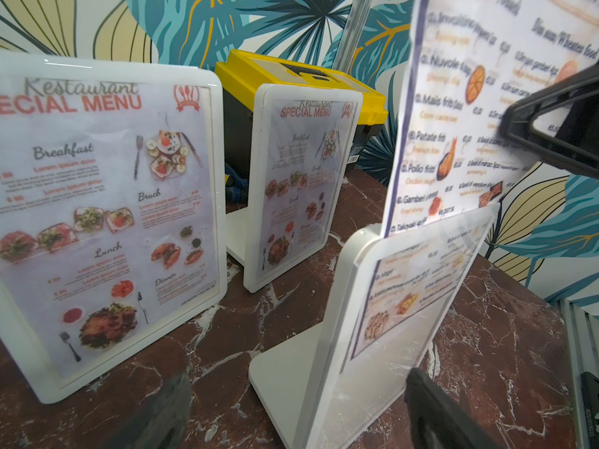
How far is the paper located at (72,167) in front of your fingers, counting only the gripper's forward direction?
0.094 m
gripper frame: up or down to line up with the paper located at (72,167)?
up
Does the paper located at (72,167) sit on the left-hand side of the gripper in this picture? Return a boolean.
true
